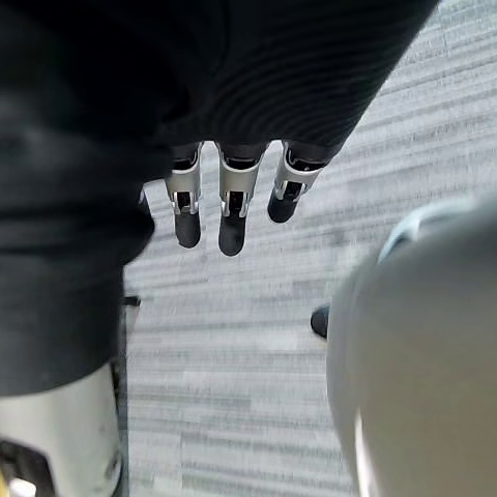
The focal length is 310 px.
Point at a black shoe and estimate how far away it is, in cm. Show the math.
Pixel: (320, 315)
Endpoints: (318, 335), (320, 306)
Size in pixels = √((320 − 318)² + (335 − 306)²) = 29 px
Physical size ≈ 5.0 cm
Distance = focal length × physical size / size in pixels = 310 × 5.0 / 29 = 53.4 cm
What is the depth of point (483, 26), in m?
0.47
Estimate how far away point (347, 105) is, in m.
0.08
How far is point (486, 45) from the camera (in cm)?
46.7
